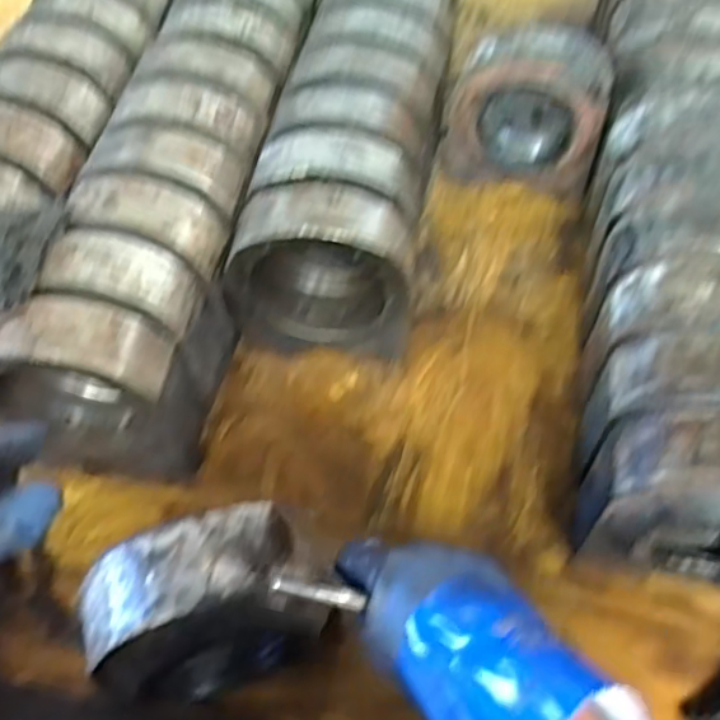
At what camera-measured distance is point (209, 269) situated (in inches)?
35.77

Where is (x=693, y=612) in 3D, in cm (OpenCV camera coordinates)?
(37.9, 28.7, 83.4)

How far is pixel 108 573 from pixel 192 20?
0.868 m

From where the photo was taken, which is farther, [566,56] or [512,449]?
[566,56]

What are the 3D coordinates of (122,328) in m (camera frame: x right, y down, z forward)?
(-0.257, -0.034, 0.795)

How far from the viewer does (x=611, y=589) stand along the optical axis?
0.856m

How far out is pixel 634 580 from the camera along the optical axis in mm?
874

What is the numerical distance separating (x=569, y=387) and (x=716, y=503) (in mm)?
349

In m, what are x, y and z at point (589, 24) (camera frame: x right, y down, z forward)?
(0.510, -0.745, 1.631)

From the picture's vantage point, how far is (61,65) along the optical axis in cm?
107.1

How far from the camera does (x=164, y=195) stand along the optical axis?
90.7 centimetres

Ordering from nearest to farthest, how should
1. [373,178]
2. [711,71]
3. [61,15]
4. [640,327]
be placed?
1. [640,327]
2. [373,178]
3. [711,71]
4. [61,15]

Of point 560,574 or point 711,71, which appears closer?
point 560,574

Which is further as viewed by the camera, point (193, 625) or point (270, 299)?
point (270, 299)

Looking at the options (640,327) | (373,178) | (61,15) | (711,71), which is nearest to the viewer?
(640,327)

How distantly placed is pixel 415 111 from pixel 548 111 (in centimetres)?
39.1

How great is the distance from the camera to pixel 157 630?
1.961 feet

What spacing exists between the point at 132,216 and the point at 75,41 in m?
0.410

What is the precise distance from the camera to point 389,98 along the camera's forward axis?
103.6 centimetres

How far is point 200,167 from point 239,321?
0.727 ft

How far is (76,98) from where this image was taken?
41.54 inches

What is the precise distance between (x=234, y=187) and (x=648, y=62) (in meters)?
0.633

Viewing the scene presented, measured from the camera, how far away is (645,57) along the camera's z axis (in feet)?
3.583
